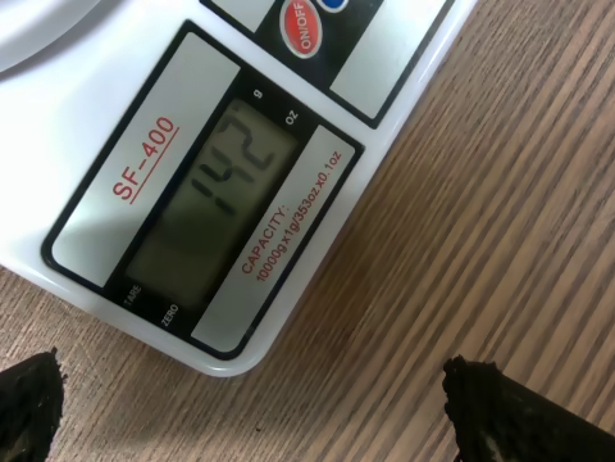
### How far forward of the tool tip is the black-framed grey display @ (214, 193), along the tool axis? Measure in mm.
Roughly 27 mm.

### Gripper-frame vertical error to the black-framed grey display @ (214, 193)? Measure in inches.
Shift 1.4 in up.

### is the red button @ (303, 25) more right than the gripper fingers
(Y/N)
Y

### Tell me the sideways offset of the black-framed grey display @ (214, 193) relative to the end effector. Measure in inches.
From here, 0.5 in left.

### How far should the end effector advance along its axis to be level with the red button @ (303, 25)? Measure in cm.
Around 4.7 cm forward.

